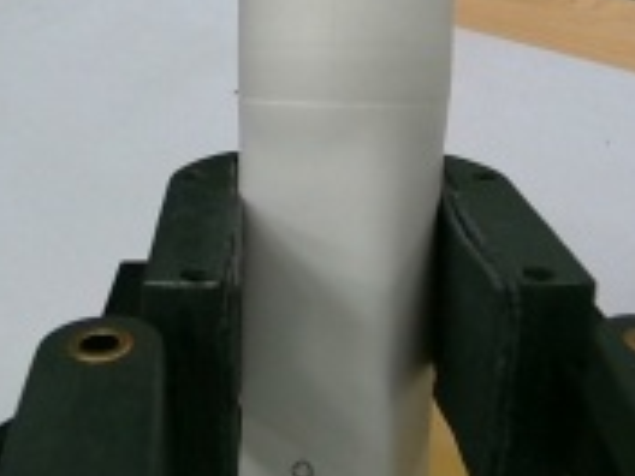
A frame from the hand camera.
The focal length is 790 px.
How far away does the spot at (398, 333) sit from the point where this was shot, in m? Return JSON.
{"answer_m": 0.091}
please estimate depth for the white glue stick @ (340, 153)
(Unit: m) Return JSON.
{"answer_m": 0.084}
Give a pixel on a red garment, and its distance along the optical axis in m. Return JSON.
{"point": null, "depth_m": null}
